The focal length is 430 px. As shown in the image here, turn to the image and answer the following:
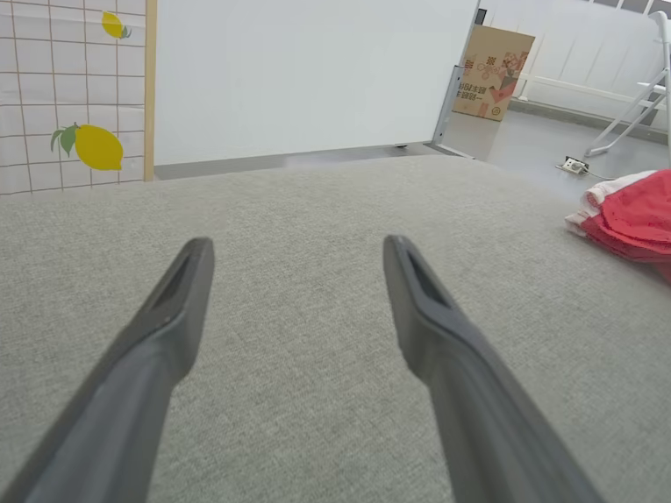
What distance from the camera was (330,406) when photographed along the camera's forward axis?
0.564 feet

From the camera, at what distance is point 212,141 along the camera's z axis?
1.016 meters

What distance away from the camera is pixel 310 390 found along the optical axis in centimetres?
17.5

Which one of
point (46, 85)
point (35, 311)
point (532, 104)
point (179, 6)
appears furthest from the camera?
point (532, 104)

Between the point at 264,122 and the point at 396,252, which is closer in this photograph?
the point at 396,252

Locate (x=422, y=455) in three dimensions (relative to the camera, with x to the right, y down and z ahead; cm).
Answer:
(3.1, 7.4, 16.6)

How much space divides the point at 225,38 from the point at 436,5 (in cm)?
72.4

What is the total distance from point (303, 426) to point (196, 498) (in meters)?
0.045

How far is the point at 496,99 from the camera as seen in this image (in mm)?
2615

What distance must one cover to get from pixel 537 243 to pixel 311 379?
0.834 feet

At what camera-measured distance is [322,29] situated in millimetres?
1059

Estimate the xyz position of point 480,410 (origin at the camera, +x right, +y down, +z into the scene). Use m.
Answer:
(0.022, 0.024, 0.070)

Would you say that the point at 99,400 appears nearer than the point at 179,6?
Yes

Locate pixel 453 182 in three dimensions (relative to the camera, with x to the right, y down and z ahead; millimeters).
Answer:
(121, -73, 457)

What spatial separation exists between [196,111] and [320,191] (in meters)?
0.721

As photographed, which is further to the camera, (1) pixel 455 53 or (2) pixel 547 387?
(1) pixel 455 53

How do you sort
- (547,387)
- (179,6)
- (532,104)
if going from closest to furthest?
(547,387)
(179,6)
(532,104)

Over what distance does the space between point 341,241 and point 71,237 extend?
0.163 meters

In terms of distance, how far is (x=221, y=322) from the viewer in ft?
0.636

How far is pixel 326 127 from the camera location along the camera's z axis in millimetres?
1248

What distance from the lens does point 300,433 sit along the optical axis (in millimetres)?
158

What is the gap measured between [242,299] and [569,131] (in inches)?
133.75

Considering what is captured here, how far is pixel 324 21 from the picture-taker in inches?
41.38
